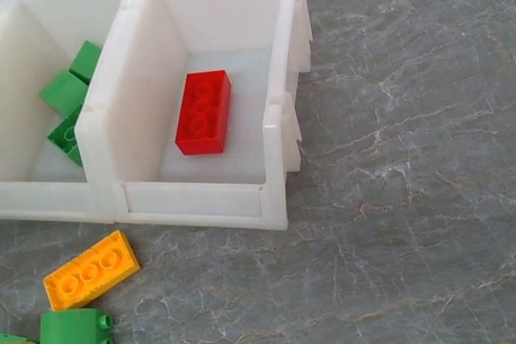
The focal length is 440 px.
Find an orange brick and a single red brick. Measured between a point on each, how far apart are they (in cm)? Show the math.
Orange brick: pixel (91, 268), depth ≈ 30.7 cm
Single red brick: pixel (202, 111), depth ≈ 32.8 cm
Difference across the image ≈ 13.6 cm
Depth difference = 32.8 − 30.7 = 2.1 cm
Straight-line distance = √(difference across the image² + depth difference²) = √(13.6² + 2.1²) = 13.8 cm
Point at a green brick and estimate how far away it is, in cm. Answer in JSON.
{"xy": [77, 336], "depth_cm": 27.3}
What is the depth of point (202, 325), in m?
0.282
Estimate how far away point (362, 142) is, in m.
0.313
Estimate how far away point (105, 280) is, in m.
0.298
